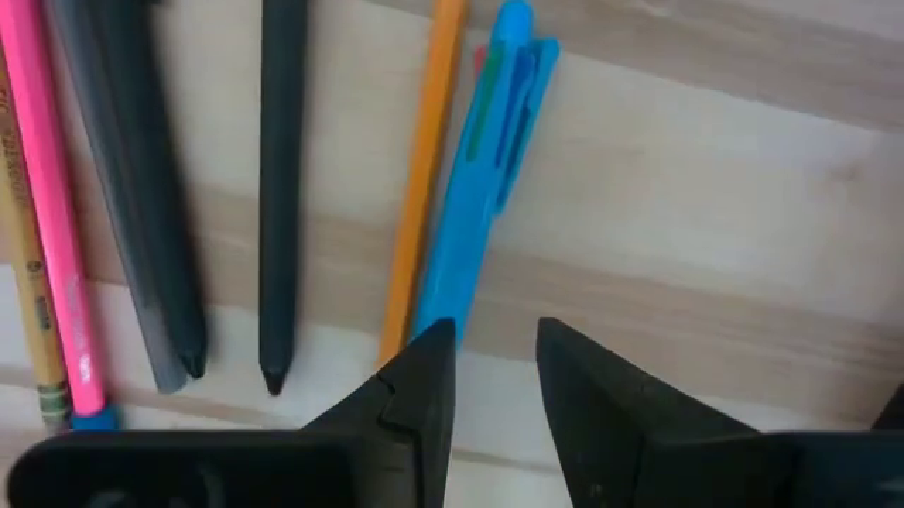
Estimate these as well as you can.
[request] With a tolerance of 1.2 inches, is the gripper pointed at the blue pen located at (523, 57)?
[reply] No
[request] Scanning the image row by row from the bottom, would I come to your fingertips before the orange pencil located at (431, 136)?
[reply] Yes.
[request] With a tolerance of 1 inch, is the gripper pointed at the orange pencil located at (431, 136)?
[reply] No
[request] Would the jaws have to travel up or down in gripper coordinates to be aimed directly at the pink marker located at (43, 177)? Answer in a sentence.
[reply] The gripper should go up.
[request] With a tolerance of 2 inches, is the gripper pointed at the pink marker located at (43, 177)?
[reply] No
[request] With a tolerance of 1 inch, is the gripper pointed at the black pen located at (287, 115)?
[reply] No
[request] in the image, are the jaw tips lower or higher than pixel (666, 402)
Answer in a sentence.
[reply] In the image, the jaw tips appear higher than pixel (666, 402).
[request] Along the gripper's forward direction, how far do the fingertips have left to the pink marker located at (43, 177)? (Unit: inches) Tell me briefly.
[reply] About 0.8 inches, forward only.
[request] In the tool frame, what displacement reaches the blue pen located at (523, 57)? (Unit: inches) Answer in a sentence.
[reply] Move 0.2 inches right, 2.5 inches up and 0.9 inches forward.
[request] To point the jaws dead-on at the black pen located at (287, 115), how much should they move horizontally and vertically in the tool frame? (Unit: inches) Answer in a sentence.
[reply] Shift 2.1 inches left and 1.9 inches up.
